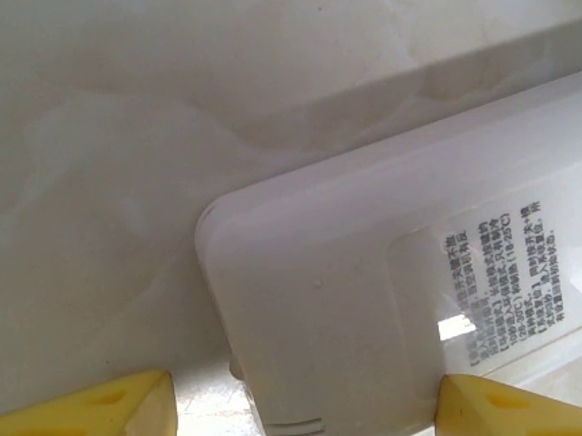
Can you tell how far the spot at pixel [42, 294] is from the camera?
Answer:
roughly 9 centimetres
How far is the spot at pixel [544, 24] from me, looking through this camera?
Answer:
roughly 10 centimetres
Camera distance of the spot at pixel [366, 370]?
Answer:
roughly 9 centimetres
Tell me how far into the scene the spot at pixel [56, 293] sits, measured from the camera.
Answer:
roughly 9 centimetres
how far away is the spot at pixel [104, 92] from the camera in this shot
Answer:
roughly 8 centimetres
